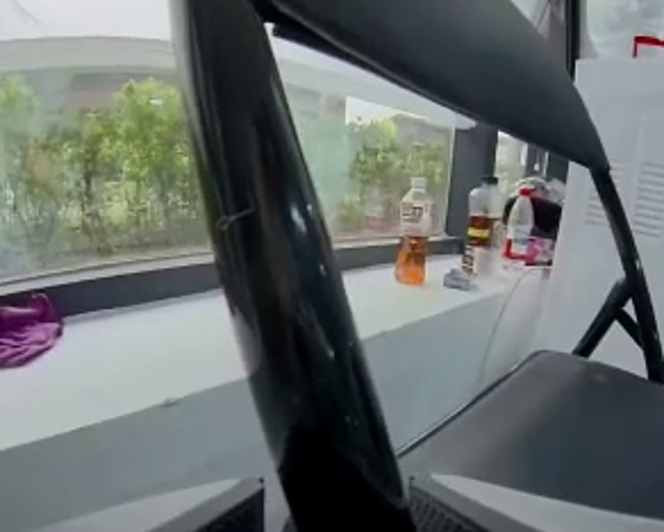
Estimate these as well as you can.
**Question:** From the camera's point of view, is the spot at pixel x=108, y=373 more than 10 centimetres away?
**Answer:** yes

**Question:** Which one is closer up, the spot at pixel x=48, y=358 or the spot at pixel x=137, y=126? Reply in plain English.
**Answer:** Pretty sure it's the spot at pixel x=48, y=358.

**Question:** Which is farther away in this picture, the spot at pixel x=417, y=424 or the spot at pixel x=173, y=433? Reply in plain English.
**Answer:** Probably the spot at pixel x=417, y=424.

**Question:** How far does the camera sit from the spot at pixel x=114, y=142 (centimeters)? Reply in plain English.
**Answer:** It's 51.8 centimetres away.

**Question:** What is the Euclidean distance between the spot at pixel x=114, y=142 and the spot at pixel x=48, y=358 (centimeters)? Reply in plain English.
**Answer:** Just about 37.3 centimetres.

